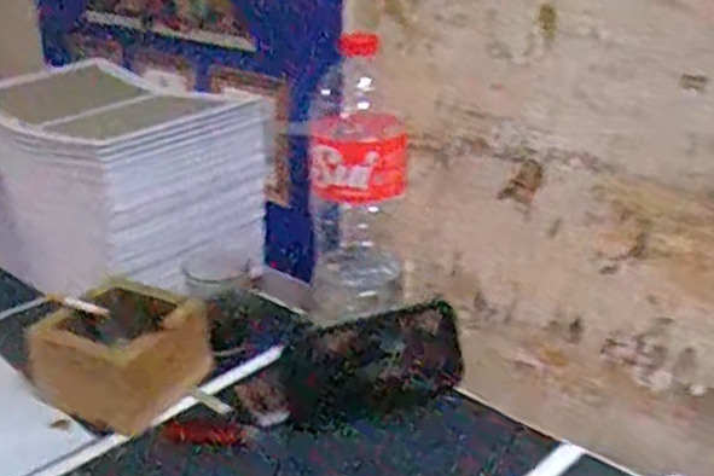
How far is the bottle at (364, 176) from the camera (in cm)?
75.2
